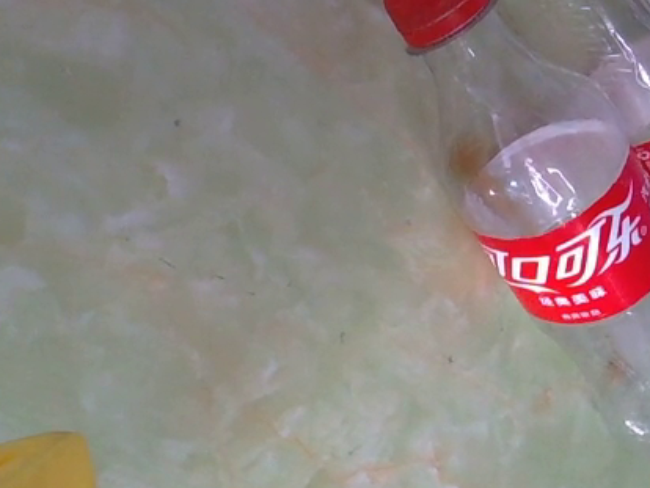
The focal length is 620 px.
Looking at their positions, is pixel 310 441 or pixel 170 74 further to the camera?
pixel 310 441

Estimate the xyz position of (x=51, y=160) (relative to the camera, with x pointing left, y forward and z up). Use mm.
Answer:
(70, 162, 21)

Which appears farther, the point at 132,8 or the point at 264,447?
the point at 264,447

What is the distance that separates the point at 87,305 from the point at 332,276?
0.077 meters

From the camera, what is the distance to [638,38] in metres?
0.205

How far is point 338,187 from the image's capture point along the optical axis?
207 mm

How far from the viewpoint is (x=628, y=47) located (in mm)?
206

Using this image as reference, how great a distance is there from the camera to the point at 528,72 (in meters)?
0.190

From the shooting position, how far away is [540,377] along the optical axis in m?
0.272

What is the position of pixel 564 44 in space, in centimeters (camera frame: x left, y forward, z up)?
(-8.2, 20.3, 6.8)

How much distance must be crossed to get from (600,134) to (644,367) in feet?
0.330

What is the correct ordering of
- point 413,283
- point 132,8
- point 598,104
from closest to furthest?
1. point 132,8
2. point 598,104
3. point 413,283

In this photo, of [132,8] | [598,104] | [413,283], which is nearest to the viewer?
[132,8]

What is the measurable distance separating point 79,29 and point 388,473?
0.180 m

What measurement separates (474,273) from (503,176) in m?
0.059

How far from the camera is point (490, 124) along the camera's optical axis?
19.3 centimetres

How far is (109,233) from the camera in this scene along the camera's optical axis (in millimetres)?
171

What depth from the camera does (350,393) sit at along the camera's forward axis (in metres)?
0.218

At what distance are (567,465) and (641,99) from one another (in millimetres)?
175

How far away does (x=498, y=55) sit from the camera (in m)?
0.185

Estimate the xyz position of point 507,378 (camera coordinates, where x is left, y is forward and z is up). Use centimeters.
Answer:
(-7.9, 26.0, -5.8)

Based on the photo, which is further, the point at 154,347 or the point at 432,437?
the point at 432,437

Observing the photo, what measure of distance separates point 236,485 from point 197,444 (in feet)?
0.068
